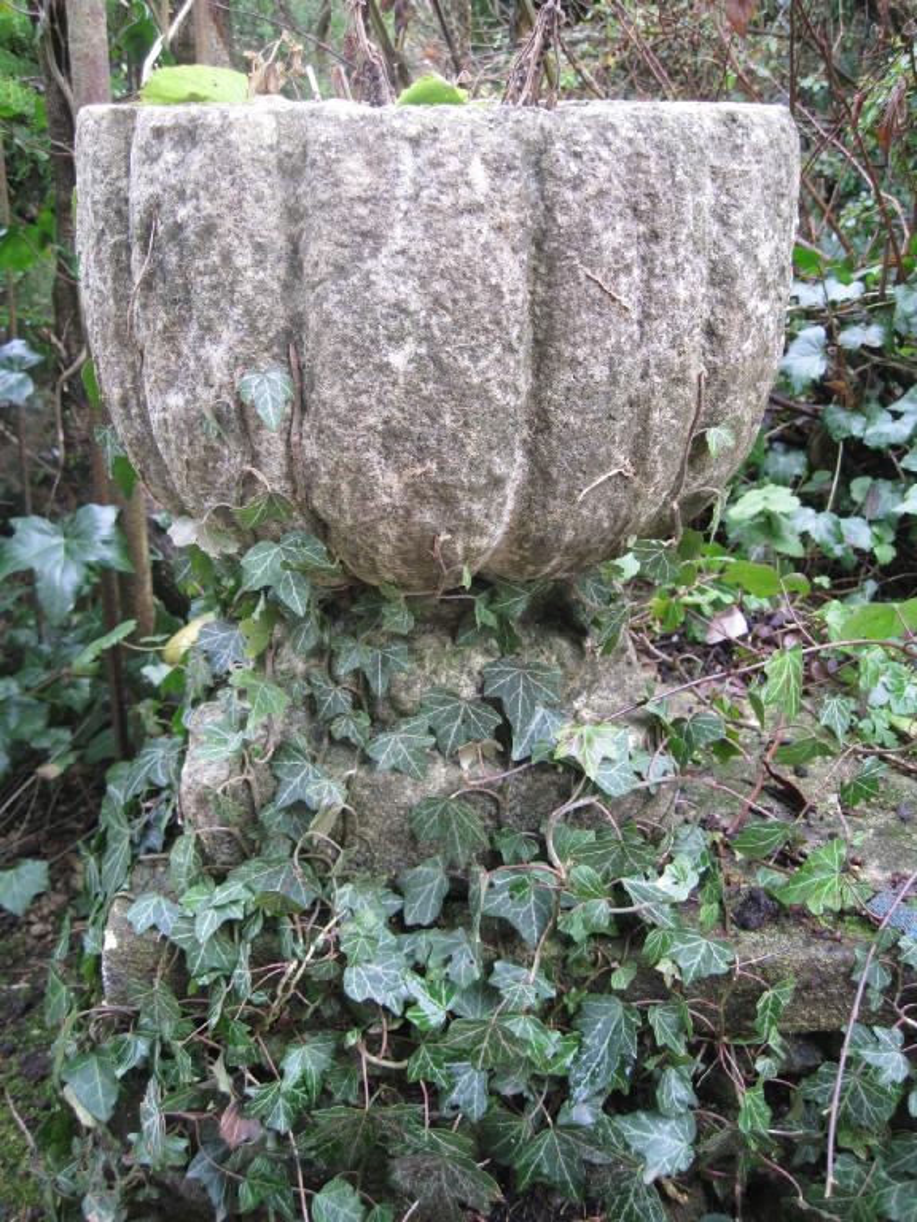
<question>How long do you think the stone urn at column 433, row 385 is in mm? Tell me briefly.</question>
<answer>around 517 mm</answer>
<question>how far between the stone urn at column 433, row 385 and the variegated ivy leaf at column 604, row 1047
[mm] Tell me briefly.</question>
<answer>roughly 379 mm</answer>
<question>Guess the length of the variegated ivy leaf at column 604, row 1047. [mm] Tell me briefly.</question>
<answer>Roughly 58 mm.</answer>
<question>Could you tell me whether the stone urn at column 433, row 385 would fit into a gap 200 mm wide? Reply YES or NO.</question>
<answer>NO</answer>
